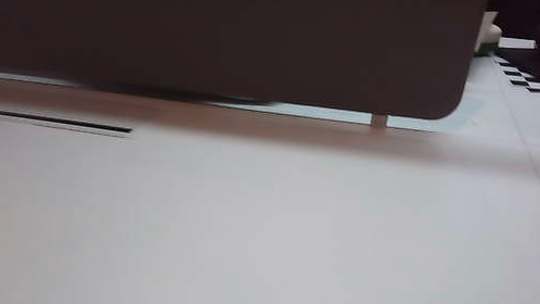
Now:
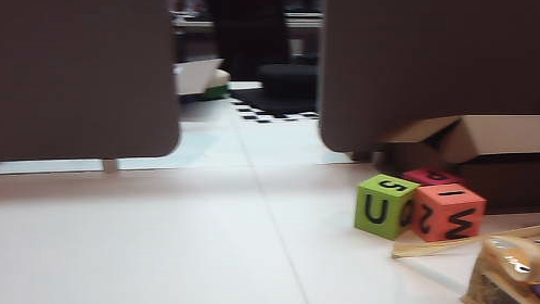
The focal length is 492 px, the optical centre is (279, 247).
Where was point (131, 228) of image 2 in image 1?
[404, 193]
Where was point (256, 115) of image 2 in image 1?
[526, 81]
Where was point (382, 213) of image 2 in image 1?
out of view
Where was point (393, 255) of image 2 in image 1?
out of view
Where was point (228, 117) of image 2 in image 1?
[495, 80]
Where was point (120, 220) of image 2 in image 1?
[393, 182]
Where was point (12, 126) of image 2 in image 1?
[305, 72]
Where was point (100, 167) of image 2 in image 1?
[369, 121]
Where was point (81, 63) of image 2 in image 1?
[385, 17]
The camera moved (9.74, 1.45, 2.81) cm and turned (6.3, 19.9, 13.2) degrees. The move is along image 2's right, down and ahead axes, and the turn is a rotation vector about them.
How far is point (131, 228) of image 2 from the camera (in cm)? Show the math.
In image 1: (404, 193)
Lens distortion: small
With the camera's turn undone = (404, 193) rotated by (-6.3, -19.9, -13.2) degrees = (222, 241)
Shift in x = 222 − 131 = 91 px
Pixels from centre = 222 − 279 = -57 px
Depth = (focal length × move right − pixels from centre × move ahead) ÷ shift = (492 × 9.74 − (-57) × 2.81) ÷ 91 = (4792.08 − (-160.17)) ÷ 91 = 4952.25 ÷ 91 = 54.4 cm
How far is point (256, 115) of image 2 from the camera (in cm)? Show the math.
In image 1: (526, 81)
Lens distortion: small
With the camera's turn undone = (526, 81) rotated by (-6.3, -19.9, -13.2) degrees = (302, 124)
Shift in x = 302 − 256 = 46 px
Pixels from centre = 302 − 279 = 23 px
Depth = (focal length × move right − pixels from centre × move ahead) ÷ shift = (492 × 9.74 − 23 × 2.81) ÷ 46 = (4792.08 − 64.63) ÷ 46 = 4727.45 ÷ 46 = 102.8 cm
